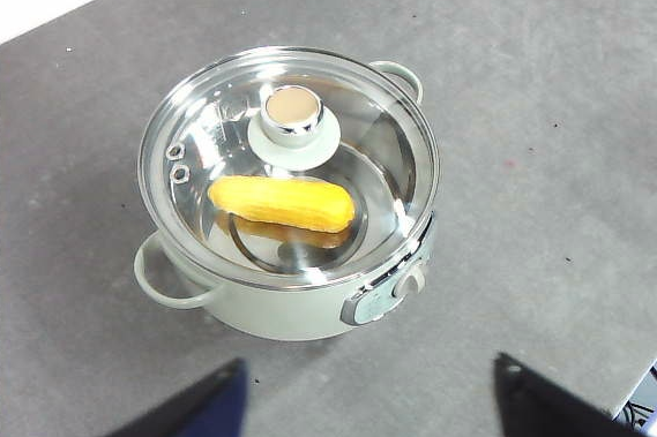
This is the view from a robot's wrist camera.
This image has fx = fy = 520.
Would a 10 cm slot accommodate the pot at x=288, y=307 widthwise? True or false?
false

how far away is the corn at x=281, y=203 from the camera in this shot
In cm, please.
45.0 cm

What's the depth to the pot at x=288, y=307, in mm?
400 mm

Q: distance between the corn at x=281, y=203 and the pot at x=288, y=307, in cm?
10.0 cm

